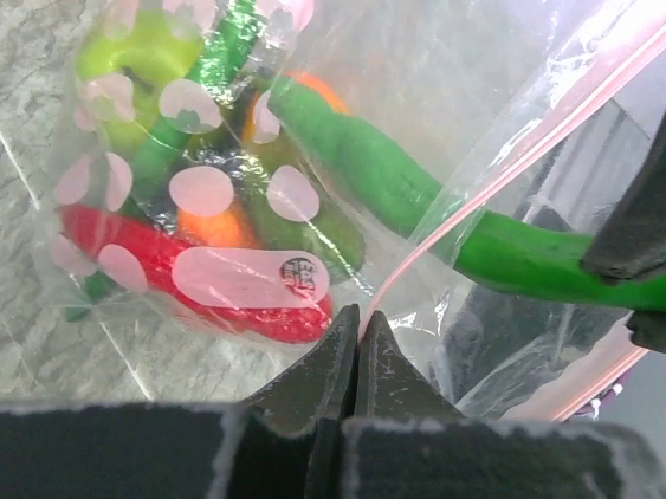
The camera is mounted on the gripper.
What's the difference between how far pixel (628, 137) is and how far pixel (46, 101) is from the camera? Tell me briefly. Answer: About 20.9 centimetres further away.
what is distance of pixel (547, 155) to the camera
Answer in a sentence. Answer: It's roughly 47.9 centimetres from the lens.
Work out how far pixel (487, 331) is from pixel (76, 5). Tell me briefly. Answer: About 35.6 centimetres, straight-line.
